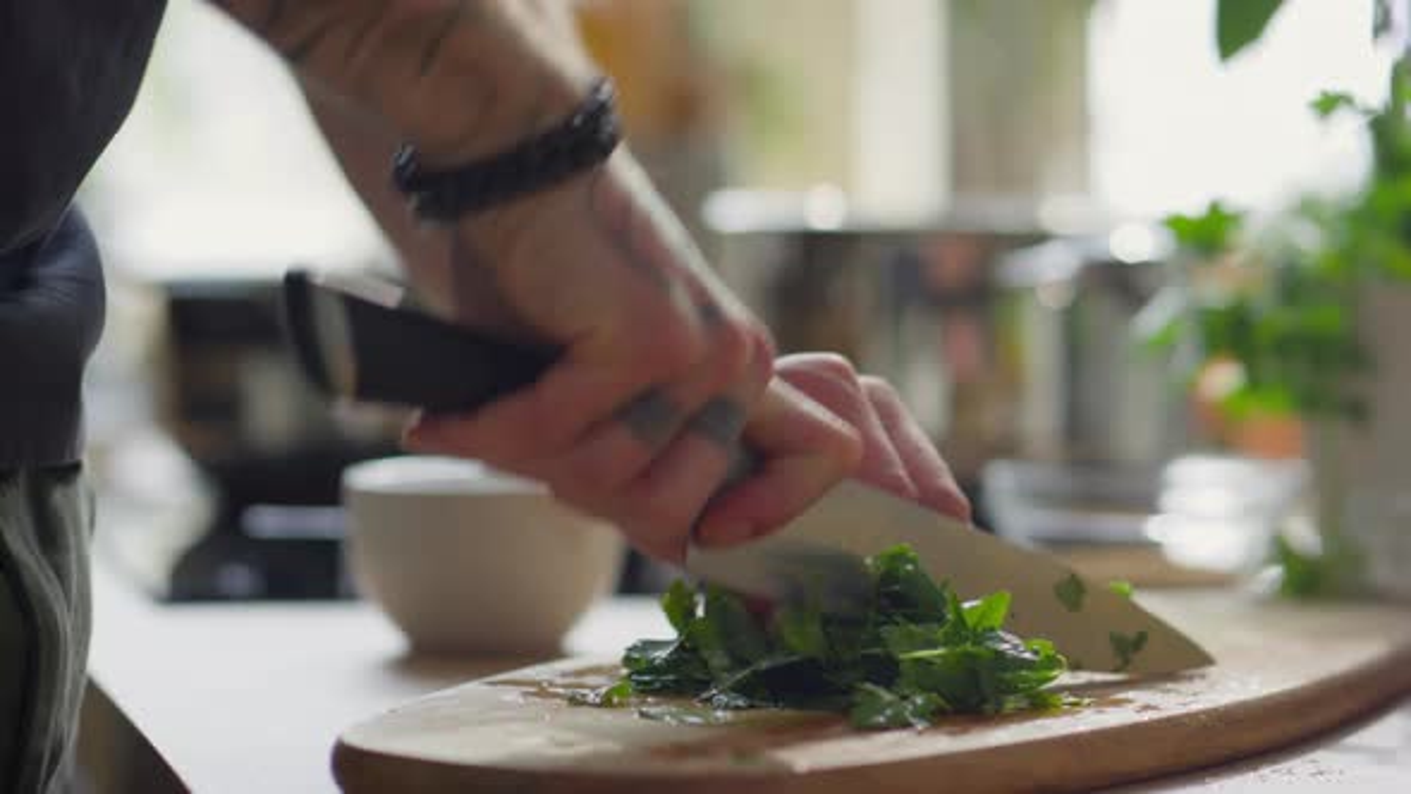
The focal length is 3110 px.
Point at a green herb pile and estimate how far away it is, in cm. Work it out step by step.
Pixel: (847, 656)
Endpoints: (584, 699), (1058, 656)
Apparent size = √((1058 − 584)² + (699 − 656)²) = 476 px
Real size ≈ 15.7 cm
Depth = focal length × real size ÷ apparent size = 3110 × 15.7 ÷ 476 = 102.6 cm
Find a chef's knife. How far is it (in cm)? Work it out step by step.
Pixel: (773, 565)
Endpoints: (285, 307), (1196, 666)
Apparent size = √((1196 − 285)² + (666 − 307)²) = 979 px
Real size ≈ 32.9 cm
Depth = focal length × real size ÷ apparent size = 3110 × 32.9 ÷ 979 = 104.5 cm
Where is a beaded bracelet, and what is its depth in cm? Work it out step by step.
Pixel: (512, 163)
Endpoints: (410, 199), (618, 125)
Apparent size = √((618 − 410)² + (199 − 125)²) = 221 px
Real size ≈ 6.6 cm
Depth = focal length × real size ÷ apparent size = 3110 × 6.6 ÷ 221 = 92.9 cm
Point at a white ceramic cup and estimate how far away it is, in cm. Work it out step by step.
Pixel: (472, 556)
Endpoints: (347, 512), (608, 591)
Apparent size = √((608 − 347)² + (591 − 512)²) = 273 px
Real size ≈ 11.2 cm
Depth = focal length × real size ÷ apparent size = 3110 × 11.2 ÷ 273 = 127.6 cm
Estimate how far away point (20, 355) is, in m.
0.947
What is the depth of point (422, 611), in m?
1.280
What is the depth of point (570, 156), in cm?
93.1
